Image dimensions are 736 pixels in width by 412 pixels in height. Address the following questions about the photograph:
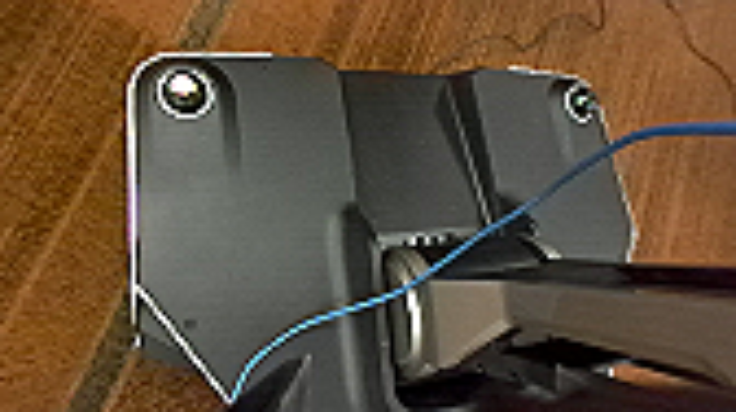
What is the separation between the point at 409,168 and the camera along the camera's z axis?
508mm

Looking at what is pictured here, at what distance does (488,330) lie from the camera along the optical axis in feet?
0.950

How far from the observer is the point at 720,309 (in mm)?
166

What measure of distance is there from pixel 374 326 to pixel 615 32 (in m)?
1.052

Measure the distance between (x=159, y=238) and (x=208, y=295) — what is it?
0.070m

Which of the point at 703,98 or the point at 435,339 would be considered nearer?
the point at 435,339

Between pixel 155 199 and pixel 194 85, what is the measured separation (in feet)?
0.393

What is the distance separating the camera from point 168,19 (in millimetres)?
662

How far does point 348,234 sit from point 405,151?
15.6 cm

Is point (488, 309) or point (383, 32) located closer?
point (488, 309)

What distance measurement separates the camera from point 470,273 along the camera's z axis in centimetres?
33.9

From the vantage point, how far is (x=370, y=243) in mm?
398

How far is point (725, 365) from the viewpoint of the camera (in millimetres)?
163

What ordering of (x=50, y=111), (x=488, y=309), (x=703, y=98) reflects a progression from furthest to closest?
(x=703, y=98), (x=50, y=111), (x=488, y=309)

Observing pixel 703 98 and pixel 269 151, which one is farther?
pixel 703 98

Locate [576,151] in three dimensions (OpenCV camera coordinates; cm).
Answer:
(30.2, -8.0, 57.5)

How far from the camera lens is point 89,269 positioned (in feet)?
2.078

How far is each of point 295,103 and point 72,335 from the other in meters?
0.492

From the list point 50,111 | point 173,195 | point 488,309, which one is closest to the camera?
point 488,309

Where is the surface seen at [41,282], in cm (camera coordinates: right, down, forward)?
(-47.1, 11.1, 57.3)

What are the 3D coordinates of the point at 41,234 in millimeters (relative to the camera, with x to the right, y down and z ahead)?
(-488, 43, 594)

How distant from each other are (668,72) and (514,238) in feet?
3.283

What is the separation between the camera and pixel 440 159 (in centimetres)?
53.0
